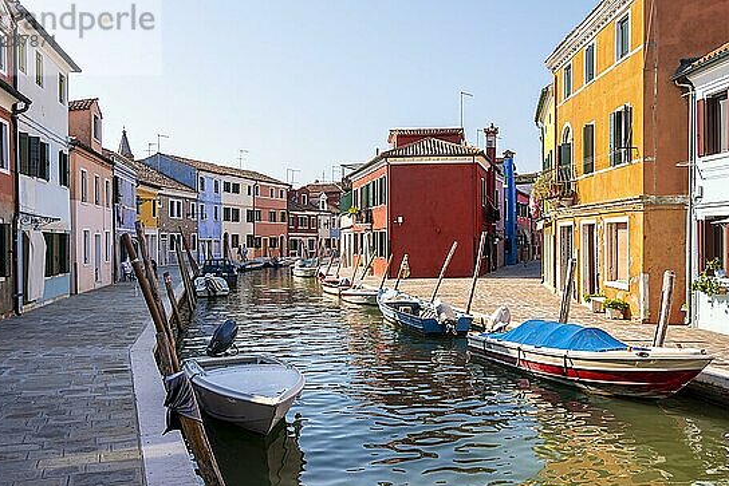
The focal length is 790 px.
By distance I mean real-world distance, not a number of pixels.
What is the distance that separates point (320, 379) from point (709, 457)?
7.38m

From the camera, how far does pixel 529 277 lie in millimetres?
38336

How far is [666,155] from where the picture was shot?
58.8 ft

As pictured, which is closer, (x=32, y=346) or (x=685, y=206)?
(x=32, y=346)

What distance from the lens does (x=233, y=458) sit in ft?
33.0

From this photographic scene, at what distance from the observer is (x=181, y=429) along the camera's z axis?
25.3 ft

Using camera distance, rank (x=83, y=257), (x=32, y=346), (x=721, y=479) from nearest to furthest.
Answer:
(x=721, y=479), (x=32, y=346), (x=83, y=257)

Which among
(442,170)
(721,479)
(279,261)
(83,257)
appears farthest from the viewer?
(279,261)

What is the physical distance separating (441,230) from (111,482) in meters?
31.6

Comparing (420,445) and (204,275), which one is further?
(204,275)

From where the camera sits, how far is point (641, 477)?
30.5 ft

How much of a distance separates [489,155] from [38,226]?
28306mm

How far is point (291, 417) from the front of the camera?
1213cm

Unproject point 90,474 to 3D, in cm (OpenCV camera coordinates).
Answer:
(-233, 197, 669)

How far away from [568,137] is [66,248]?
17039mm

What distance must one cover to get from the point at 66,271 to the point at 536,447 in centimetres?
2028

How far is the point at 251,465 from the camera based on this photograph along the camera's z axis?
32.3 feet

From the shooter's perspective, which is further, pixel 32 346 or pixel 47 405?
pixel 32 346

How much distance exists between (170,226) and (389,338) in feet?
120

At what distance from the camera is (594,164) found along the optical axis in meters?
21.8

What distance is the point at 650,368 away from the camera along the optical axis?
40.3 ft

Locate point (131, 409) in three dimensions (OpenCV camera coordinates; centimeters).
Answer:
(-271, 194, 917)

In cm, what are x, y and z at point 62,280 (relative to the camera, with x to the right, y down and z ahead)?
(-988, 123, 2573)
